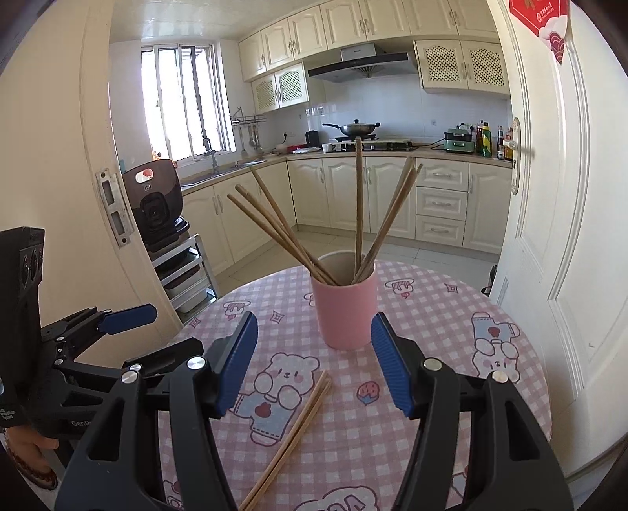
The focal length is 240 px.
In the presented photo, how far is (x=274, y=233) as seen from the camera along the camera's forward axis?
253 millimetres

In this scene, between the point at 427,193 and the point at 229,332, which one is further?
the point at 427,193

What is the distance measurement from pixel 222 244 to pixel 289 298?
1.484m

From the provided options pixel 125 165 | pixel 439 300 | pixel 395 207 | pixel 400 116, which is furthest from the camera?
pixel 400 116

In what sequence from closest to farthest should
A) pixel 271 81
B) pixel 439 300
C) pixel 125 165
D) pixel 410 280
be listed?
pixel 439 300 < pixel 410 280 < pixel 125 165 < pixel 271 81

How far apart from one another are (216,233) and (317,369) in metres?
1.600

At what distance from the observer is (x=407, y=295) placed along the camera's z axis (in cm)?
37.6

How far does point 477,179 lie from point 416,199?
505 mm

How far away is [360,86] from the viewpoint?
1891 mm

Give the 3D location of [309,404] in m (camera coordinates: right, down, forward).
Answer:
(-0.005, 0.163, 0.232)

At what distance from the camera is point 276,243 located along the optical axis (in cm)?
225.3

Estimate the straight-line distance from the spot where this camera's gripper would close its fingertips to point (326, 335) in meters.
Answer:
0.188

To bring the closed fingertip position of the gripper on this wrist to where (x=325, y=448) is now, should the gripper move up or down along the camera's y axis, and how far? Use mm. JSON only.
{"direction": "down", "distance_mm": 155}

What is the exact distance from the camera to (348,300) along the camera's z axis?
25.8 cm

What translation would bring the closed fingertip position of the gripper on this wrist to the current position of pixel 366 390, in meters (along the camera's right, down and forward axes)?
(0.060, 0.116, 0.113)

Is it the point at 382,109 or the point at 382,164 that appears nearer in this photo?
the point at 382,164

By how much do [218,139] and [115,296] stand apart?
7.691 feet

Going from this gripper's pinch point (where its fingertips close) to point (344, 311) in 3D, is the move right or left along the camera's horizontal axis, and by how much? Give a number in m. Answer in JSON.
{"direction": "right", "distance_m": 0.034}

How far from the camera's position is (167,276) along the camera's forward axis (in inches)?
32.72

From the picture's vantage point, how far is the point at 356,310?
0.879 feet

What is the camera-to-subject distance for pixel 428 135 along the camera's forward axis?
1797mm

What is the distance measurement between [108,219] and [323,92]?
246.7 centimetres

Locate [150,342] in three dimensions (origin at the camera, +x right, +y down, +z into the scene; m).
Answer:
(-0.330, 0.175, 0.387)

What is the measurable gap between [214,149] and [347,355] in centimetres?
224.1

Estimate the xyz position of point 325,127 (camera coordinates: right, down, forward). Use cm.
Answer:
(12.2, -134.3, 230.2)

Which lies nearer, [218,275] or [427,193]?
[427,193]

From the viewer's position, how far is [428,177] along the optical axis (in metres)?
1.534
